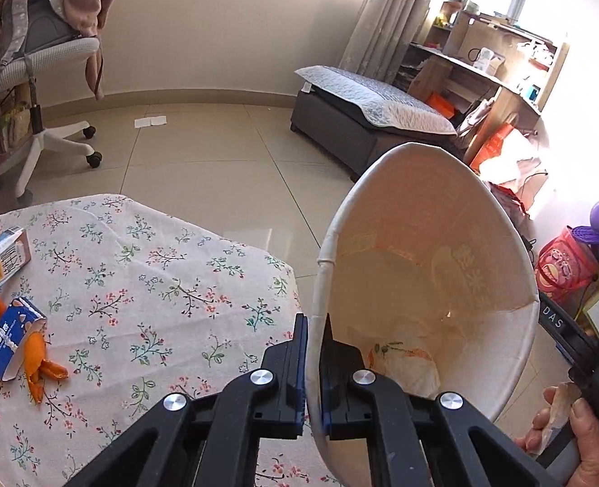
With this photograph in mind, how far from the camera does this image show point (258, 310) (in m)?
0.302

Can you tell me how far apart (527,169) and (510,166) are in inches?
4.22

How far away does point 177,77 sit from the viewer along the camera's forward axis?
4.379ft

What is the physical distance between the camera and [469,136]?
111.5cm

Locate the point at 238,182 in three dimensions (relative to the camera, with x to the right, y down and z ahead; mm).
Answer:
(-216, -216, 958)

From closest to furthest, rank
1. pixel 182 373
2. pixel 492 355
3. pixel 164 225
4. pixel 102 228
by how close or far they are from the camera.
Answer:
pixel 492 355, pixel 182 373, pixel 102 228, pixel 164 225

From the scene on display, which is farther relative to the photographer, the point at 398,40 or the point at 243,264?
the point at 398,40

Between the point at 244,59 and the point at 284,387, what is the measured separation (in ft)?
5.876

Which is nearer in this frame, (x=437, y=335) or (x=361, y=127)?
(x=437, y=335)

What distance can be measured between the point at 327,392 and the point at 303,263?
0.692m

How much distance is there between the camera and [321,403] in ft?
0.229

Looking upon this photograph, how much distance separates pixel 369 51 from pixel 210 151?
3.597 feet

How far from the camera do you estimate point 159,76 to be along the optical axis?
1.282 meters

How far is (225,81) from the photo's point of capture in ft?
4.813

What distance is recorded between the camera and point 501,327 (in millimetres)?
137

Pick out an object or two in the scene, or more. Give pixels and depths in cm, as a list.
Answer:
- noodle bowl (426, 280): 17.9 cm
- worktop (173, 273): 32.2 cm

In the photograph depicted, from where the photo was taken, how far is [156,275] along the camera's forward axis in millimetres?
312

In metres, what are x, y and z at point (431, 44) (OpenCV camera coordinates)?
(0.935, -1.473, 1.485)
